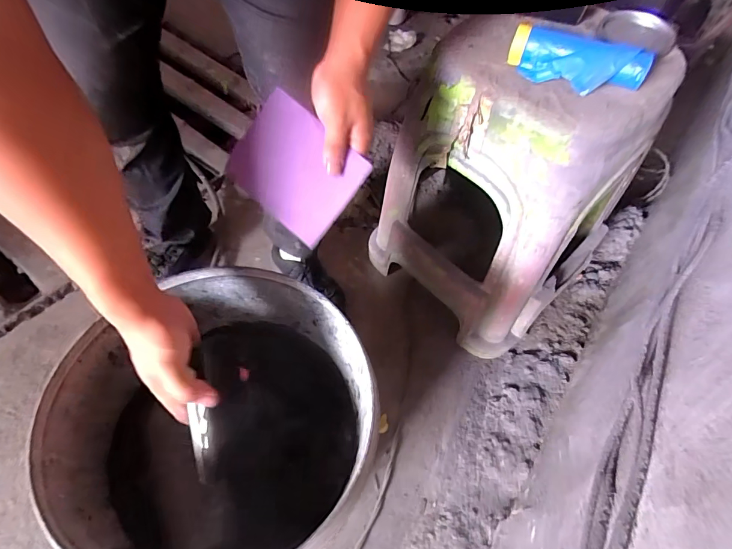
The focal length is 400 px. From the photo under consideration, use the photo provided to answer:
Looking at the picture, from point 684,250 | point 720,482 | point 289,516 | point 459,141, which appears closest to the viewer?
point 720,482

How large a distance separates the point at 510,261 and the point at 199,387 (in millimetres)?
468

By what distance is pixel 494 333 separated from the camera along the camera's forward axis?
0.77 meters

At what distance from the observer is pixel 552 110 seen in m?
0.47

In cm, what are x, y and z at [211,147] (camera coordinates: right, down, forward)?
(-41.2, -33.9, 109.0)

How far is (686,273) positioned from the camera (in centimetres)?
56.8

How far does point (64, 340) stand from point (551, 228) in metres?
0.89

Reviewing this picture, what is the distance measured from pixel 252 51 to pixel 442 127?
0.28 meters

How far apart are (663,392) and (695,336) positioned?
0.08m

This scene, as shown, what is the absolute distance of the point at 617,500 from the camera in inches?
15.92

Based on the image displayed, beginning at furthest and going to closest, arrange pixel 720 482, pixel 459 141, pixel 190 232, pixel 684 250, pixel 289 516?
pixel 190 232 → pixel 684 250 → pixel 459 141 → pixel 289 516 → pixel 720 482

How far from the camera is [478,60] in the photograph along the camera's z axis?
1.729 feet

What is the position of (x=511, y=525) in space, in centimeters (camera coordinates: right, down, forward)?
(21.9, 37.9, 60.4)

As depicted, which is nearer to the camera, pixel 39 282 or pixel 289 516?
pixel 289 516

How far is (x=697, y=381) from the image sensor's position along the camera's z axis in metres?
0.41

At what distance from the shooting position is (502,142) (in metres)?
0.51

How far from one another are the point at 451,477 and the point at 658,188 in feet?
2.88

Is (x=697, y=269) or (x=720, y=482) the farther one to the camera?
(x=697, y=269)

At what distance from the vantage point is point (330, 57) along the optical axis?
0.41 metres

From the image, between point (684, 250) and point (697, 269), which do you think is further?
point (684, 250)

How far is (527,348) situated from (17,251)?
1145 millimetres

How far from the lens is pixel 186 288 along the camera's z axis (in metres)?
0.47

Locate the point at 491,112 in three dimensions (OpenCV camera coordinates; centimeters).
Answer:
(15.4, -19.9, 49.8)
